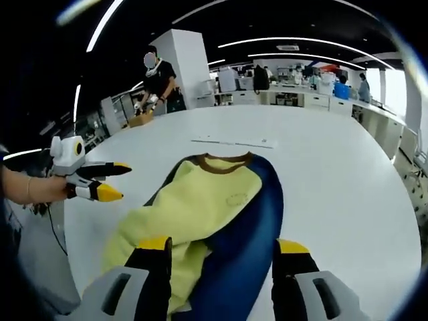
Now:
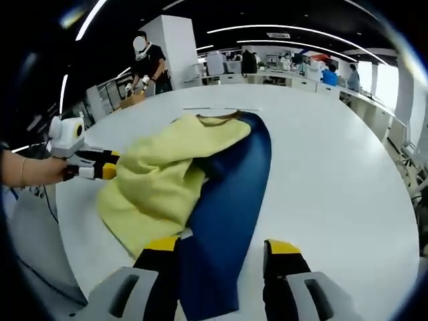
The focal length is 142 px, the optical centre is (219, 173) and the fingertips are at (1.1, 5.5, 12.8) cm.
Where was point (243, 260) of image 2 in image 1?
out of view
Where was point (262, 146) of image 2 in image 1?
[273, 206]
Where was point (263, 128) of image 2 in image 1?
[275, 181]
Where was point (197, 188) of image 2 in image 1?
[198, 266]
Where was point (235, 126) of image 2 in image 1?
[244, 179]
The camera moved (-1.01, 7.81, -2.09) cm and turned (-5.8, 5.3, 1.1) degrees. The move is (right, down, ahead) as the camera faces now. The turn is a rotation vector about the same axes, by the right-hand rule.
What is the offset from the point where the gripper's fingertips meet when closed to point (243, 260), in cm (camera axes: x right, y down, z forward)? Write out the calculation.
Match in image 1: out of view, so can't triangulate
Depth ≈ 11.0 cm
Right of the camera ≈ 2.1 cm
Down from the camera ≈ 7.9 cm
Offset = (right, down, depth) − fingertips = (2.1, 7.9, 11.0) − (1.1, 5.5, 12.8) = (1.0, 2.4, -1.8) cm
Between the fingers? no
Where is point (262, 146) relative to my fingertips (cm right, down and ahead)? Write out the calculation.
Match in image 1: (273, 206)
Lens distortion: too large to triangulate
Depth ≈ 21.9 cm
Right of the camera ≈ 6.9 cm
Down from the camera ≈ -4.4 cm
Offset = (right, down, depth) − fingertips = (6.9, -4.4, 21.9) − (1.1, 5.5, 12.8) = (5.8, -9.9, 9.1) cm
Between the fingers? no
